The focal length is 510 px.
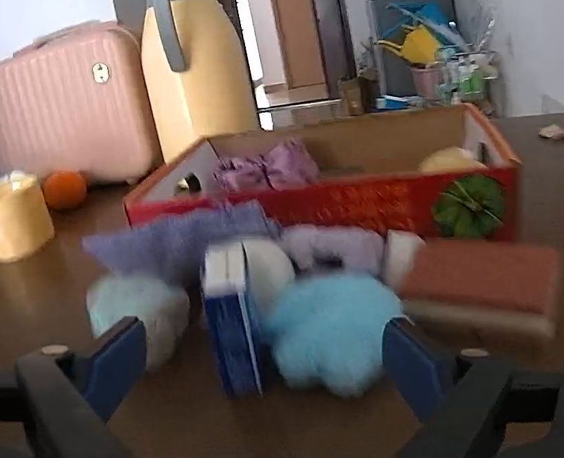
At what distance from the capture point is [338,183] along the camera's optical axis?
375mm

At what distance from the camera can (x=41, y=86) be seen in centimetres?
67.3

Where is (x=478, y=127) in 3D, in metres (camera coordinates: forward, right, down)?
(0.480, 0.199, -0.101)

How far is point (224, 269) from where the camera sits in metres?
0.275

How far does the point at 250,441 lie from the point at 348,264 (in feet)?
0.452

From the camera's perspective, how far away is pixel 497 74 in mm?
1954

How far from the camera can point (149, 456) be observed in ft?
0.814

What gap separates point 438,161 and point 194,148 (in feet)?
0.928

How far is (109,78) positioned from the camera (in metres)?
0.660

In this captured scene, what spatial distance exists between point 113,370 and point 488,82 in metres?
2.203

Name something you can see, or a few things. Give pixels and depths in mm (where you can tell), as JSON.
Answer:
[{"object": "blue tissue pack", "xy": [230, 328], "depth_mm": 264}, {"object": "red cardboard box", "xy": [332, 201], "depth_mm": 382}, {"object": "purple cloth", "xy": [182, 241], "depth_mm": 348}, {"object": "pale green puff", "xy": [136, 308]}, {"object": "brown sponge", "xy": [484, 283], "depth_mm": 286}]

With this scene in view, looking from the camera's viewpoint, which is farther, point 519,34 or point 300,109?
point 300,109

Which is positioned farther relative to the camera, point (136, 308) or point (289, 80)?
point (289, 80)

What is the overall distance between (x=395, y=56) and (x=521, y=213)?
2766 millimetres

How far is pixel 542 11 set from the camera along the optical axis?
1.322 meters

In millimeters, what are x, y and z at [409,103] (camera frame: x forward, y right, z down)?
(2869, 753, -733)

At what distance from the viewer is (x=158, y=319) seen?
309mm

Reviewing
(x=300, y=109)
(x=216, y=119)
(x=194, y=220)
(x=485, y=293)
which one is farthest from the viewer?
(x=300, y=109)
